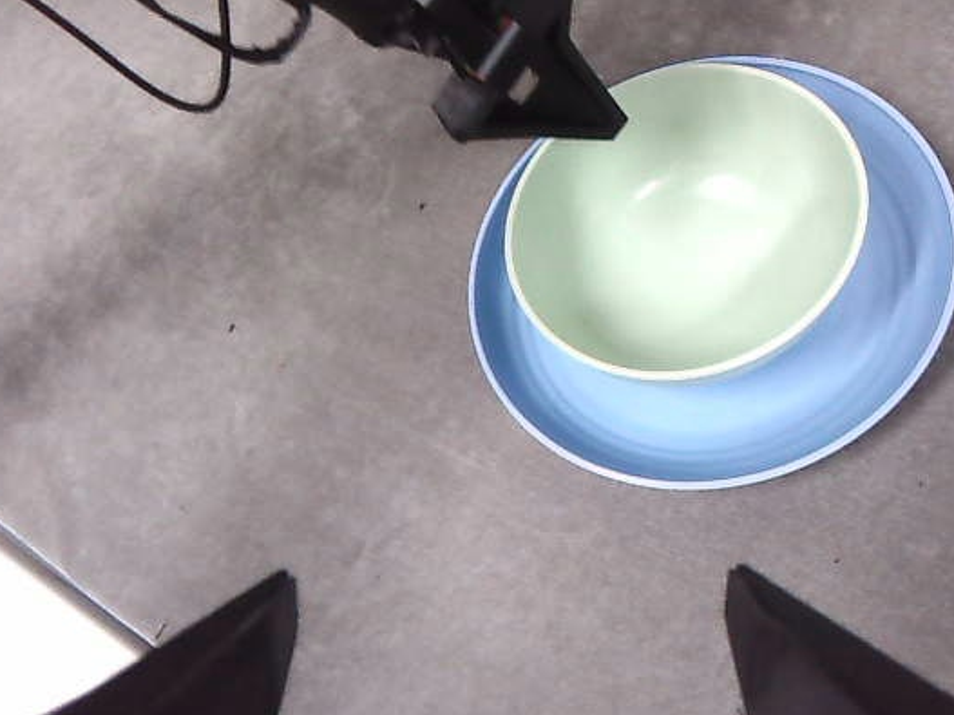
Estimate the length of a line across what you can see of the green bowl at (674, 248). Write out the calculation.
Actual size ≈ 13.7 cm
Edge pixels: (551, 337), (831, 110)
Apparent size = sqrt((831 - 551)^2 + (337 - 110)^2) = 360 px
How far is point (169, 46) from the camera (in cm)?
53.8
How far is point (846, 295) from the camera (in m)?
0.337
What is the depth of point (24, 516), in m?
0.440
